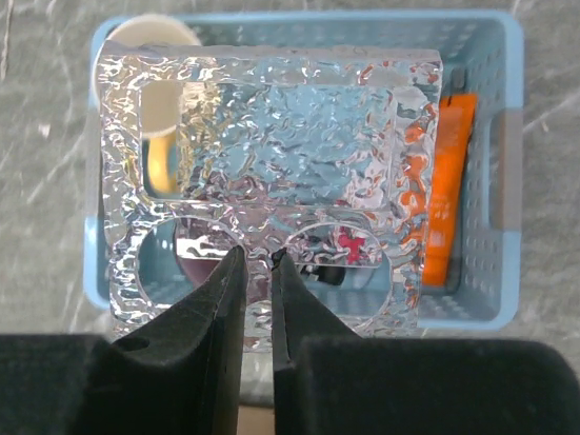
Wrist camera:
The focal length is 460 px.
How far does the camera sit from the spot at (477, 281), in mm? Close to 343 millimeters.
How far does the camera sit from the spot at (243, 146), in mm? Close to 142 millimeters.
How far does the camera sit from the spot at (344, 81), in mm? Close to 137 millimeters.
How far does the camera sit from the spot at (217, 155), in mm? Close to 142 millimeters.
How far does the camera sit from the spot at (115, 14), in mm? Close to 405 millimeters.
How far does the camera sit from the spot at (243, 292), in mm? Close to 131 millimeters.
